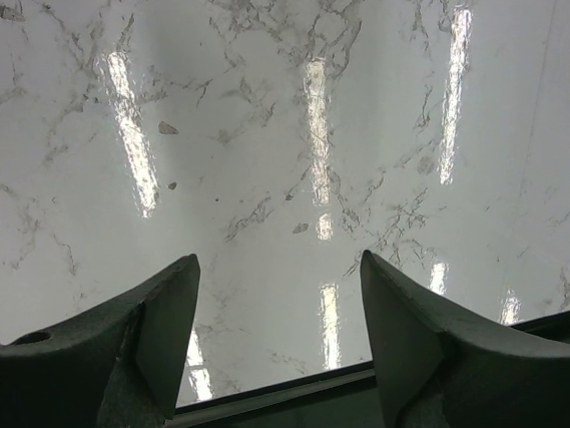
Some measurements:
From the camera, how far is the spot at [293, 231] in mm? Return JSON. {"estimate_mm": 261}
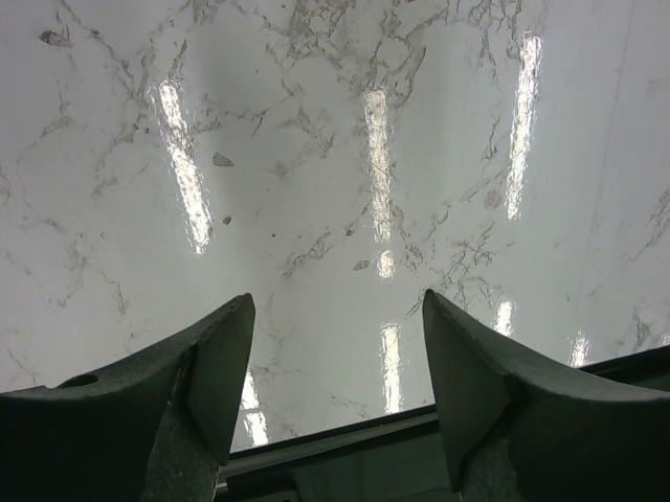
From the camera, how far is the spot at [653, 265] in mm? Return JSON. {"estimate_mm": 315}
